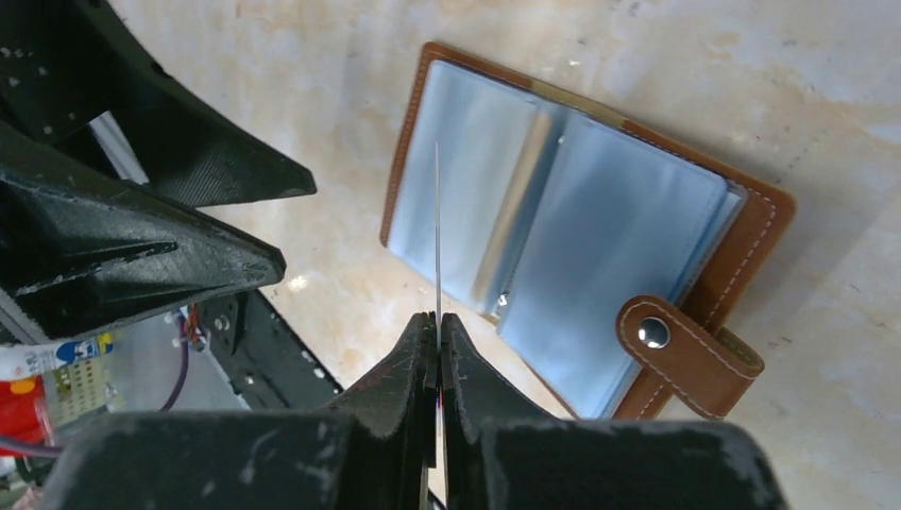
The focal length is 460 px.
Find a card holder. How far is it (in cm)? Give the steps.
Position in the image: (508, 124)
Edges: (532, 369), (626, 119)
Size in the image = √((626 − 532)² + (369 − 119)²) = 267 px
True size ≈ 9.8 cm
Distance from the camera = focal length × true size / size in the image = 460 × 9.8 / 267 = 16.9 cm
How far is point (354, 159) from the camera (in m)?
0.256
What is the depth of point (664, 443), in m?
0.032
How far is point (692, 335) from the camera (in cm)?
12.9
